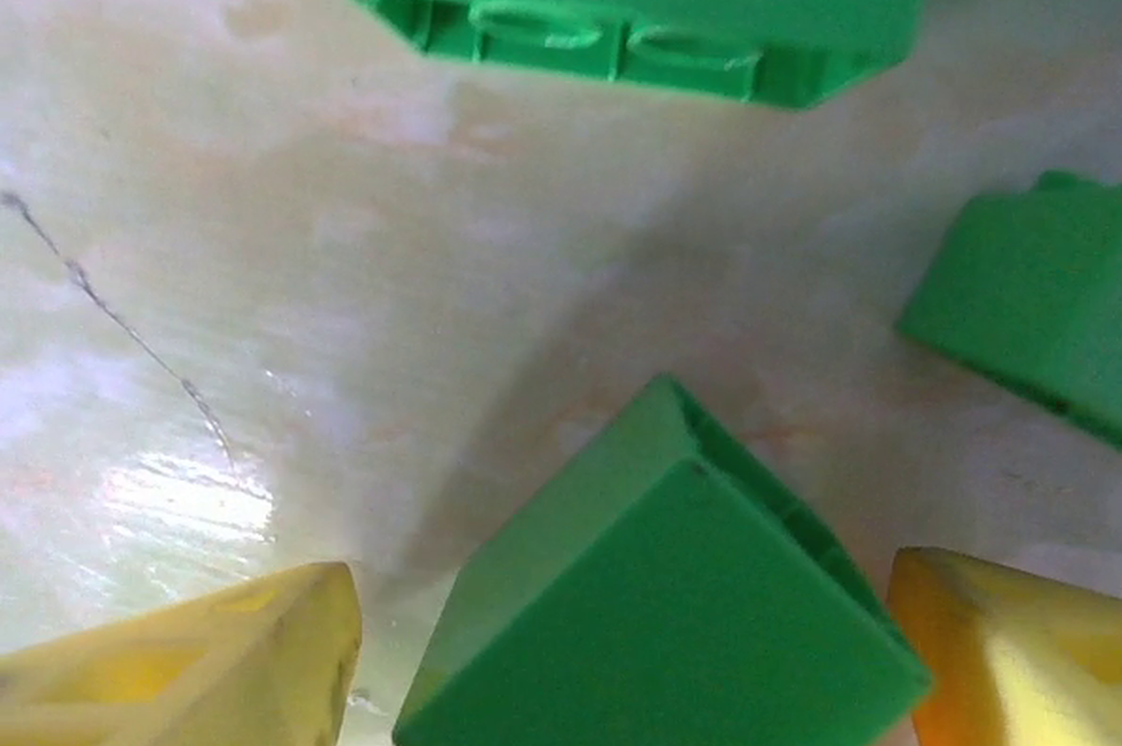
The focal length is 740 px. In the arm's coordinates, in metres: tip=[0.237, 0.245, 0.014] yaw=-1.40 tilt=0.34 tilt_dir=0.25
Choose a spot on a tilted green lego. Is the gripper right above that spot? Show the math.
Tilted green lego: pixel (660, 624)
Where the gripper would land: (622, 591)
Error right in the picture ≈ 0.004 m
Error up in the picture ≈ 0.011 m (measured in the arm's xy plane; from this camera angle, the point appears below the landing spot)
Picture right, in the arm's axes = (cos(yaw), sin(yaw)) = (cos(-1.40), sin(-1.40)) = (0.170, -0.985)
Picture up, in the arm's axes = (-sin(yaw), cos(yaw)) = (0.985, 0.170)
Move = error right × picture right + error up × picture up = 0.004 × (0.170, -0.985) + 0.011 × (0.985, 0.170) = (0.012, -0.002) m
New position = tip + move = (0.237, 0.245) + (0.012, -0.002) = (0.249, 0.243) m
Distance to move = √(0.012² + (-0.002)²) = 0.012 m
Lined up (within 0.02 m)? 0.012 < 0.02, so yes
